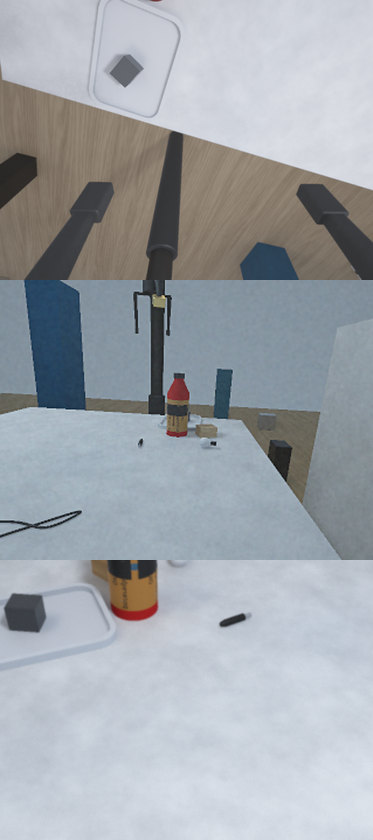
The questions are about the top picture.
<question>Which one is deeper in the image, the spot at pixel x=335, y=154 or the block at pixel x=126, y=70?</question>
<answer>spot at pixel x=335, y=154</answer>
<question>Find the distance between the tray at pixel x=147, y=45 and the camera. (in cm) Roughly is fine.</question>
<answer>31</answer>
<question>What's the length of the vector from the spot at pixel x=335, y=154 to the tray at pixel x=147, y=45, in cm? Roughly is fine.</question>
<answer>43</answer>
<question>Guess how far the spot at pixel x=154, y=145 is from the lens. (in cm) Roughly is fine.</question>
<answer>122</answer>
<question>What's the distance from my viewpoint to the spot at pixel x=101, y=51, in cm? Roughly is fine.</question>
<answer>31</answer>
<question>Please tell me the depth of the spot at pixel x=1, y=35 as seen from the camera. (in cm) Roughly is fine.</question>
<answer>31</answer>
